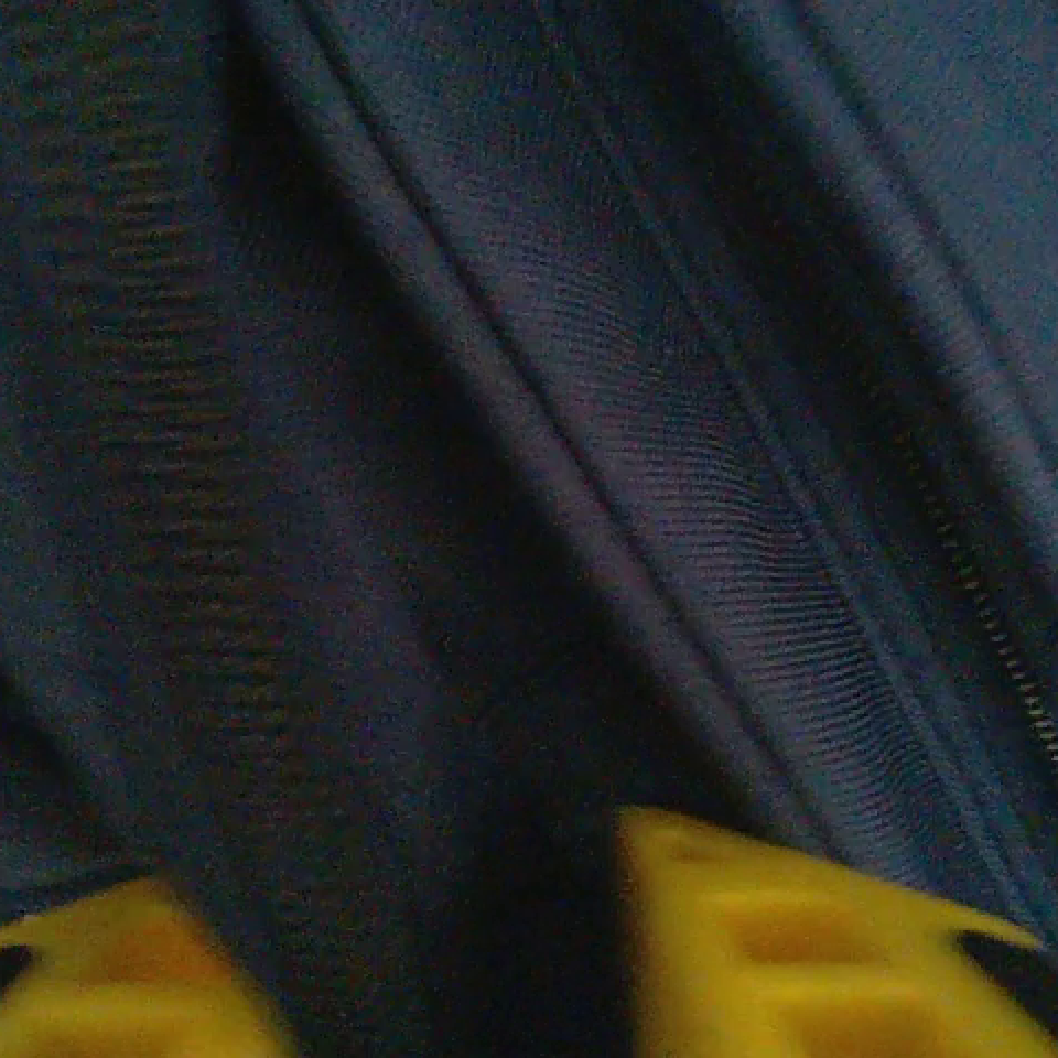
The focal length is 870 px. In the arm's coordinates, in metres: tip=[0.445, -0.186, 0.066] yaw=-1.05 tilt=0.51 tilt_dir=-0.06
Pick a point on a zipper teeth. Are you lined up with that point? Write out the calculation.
Zipper teeth: at (966, 567)
Where the gripper would land: (494, 850)
Gap right in the image: about 0.057 m
Gap up in the image: about 0.029 m
Image right, in the arm's axes = (cos(yaw), sin(yaw)) = (cos(-1.05), sin(-1.05)) = (0.498, -0.867)
Image up, in the arm's axes = (-sin(yaw), cos(yaw)) = (0.867, 0.498)
Move = gap right * image right + gap up * image up = 0.057 * (0.498, -0.867) + 0.029 * (0.867, 0.498) = (0.054, -0.035) m
Goal = tip + move = (0.445, -0.186) + (0.054, -0.035) = (0.499, -0.221) m
Length of the move = sqrt(0.054^2 + (-0.035)^2) = 0.064 m
Lined up (within 0.02 m)? 0.064 >= 0.02, so no
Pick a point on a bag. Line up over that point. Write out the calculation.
Bag: at (450, 430)
Where the gripper would land: (494, 850)
Gap right in the image: about -0.006 m
Gap up in the image: about 0.044 m
Image right, in the arm's axes = (cos(yaw), sin(yaw)) = (cos(-1.05), sin(-1.05)) = (0.498, -0.867)
Image up, in the arm's axes = (-sin(yaw), cos(yaw)) = (0.867, 0.498)
Move = gap right * image right + gap up * image up = -0.006 * (0.498, -0.867) + 0.044 * (0.867, 0.498) = (0.035, 0.027) m
Goal = tip + move = (0.445, -0.186) + (0.035, 0.027) = (0.480, -0.159) m
Length of the move = sqrt(0.035^2 + 0.027^2) = 0.044 m
Lined up before the move (within 0.02 m)? 0.044 >= 0.02, so no
